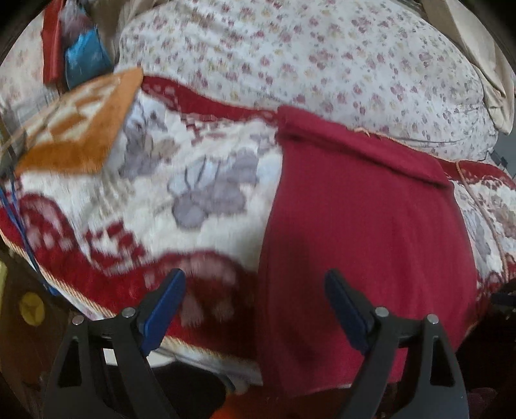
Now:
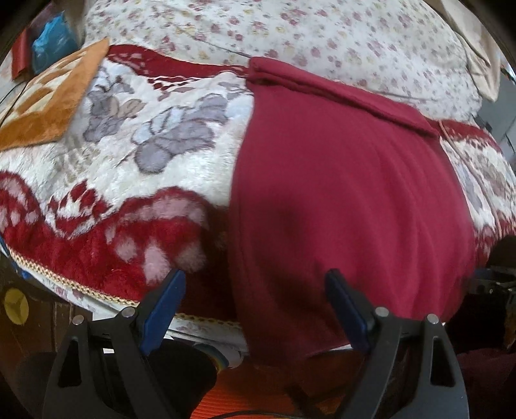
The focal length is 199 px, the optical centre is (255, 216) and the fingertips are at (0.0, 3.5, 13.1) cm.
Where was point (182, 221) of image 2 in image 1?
[217, 281]
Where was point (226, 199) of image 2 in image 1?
[255, 264]
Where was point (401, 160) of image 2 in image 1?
[412, 220]
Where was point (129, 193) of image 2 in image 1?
[167, 244]
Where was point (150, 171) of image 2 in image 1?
[187, 227]
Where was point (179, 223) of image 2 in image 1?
[214, 283]
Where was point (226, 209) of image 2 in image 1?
[255, 274]
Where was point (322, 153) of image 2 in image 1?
[340, 222]
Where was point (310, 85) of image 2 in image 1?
[335, 143]
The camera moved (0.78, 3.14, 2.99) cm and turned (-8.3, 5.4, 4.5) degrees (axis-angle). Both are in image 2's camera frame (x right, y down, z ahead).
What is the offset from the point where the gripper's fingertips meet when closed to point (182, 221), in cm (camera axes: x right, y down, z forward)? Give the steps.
Match in image 1: (217, 281)
Lens distortion: too large to triangulate
Estimated depth ≈ 13.9 cm
Right of the camera ≈ -5.3 cm
Down from the camera ≈ 0.3 cm
From the fingertips = (right, down, depth) - fingertips = (-5.3, 0.3, 13.9) - (0.0, 3.5, 13.1) = (-5.3, -3.2, 0.8) cm
If I closed now, would that point be between the fingertips? no
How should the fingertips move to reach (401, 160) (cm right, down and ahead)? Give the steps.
Match in image 1: (412, 220)
Lens distortion: too large to triangulate
Estimated depth ≈ 20.0 cm
Right of the camera ≈ 19.1 cm
Down from the camera ≈ -7.3 cm
From the fingertips = (right, down, depth) - fingertips = (19.1, -7.3, 20.0) - (0.0, 3.5, 13.1) = (19.1, -10.8, 6.9) cm
If I closed now, would that point be between the fingertips? no
